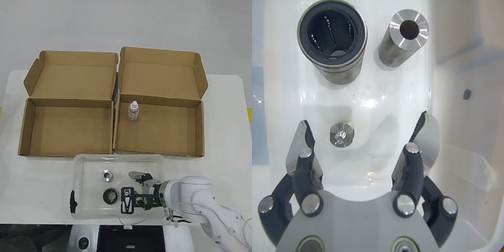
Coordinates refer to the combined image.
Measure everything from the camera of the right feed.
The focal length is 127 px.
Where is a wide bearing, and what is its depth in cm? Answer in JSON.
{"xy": [332, 40], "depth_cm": 13.1}
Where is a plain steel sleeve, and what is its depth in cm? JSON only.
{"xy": [402, 39], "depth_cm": 11.2}
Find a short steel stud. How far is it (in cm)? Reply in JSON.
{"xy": [341, 138], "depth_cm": 11.9}
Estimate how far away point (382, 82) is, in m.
0.17
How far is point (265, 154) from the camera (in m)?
0.16
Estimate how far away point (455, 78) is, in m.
0.13
